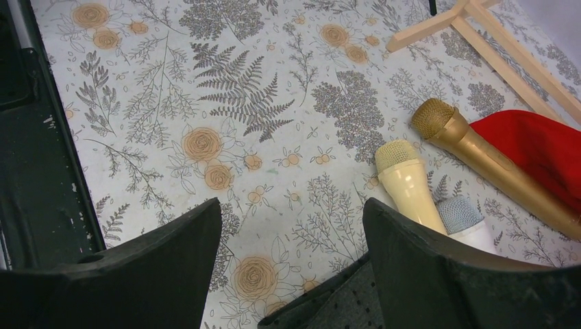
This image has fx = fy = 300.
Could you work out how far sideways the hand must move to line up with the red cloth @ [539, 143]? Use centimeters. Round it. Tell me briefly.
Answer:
Probably 29cm to the right.
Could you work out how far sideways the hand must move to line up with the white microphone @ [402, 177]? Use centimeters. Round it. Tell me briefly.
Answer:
Probably 11cm to the right.
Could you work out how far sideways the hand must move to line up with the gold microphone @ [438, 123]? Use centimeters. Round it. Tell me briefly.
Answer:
Probably 16cm to the right.
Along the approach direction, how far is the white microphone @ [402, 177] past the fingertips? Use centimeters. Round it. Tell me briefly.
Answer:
10cm ahead.
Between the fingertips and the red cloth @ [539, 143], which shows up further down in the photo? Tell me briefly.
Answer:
The fingertips are further down in the photo.
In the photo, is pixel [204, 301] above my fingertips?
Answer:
No.
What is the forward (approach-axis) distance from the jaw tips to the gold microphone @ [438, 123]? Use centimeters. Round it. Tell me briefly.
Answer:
17cm forward.
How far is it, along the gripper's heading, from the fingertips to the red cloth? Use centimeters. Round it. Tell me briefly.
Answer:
16cm ahead.
